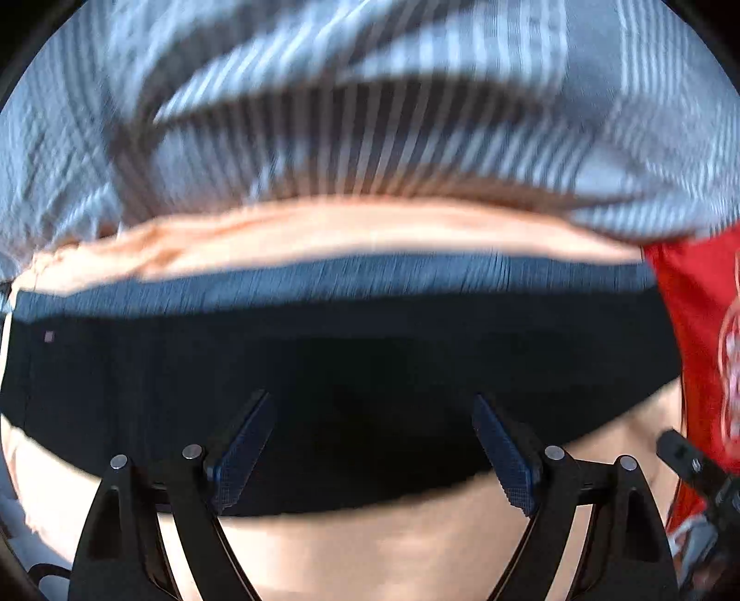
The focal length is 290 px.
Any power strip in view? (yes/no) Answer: no
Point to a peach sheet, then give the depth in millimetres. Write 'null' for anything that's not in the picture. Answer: (x=370, y=555), 152 mm
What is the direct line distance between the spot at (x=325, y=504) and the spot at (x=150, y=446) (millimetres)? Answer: 146 mm
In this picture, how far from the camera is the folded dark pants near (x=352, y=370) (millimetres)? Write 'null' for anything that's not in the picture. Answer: 188 mm
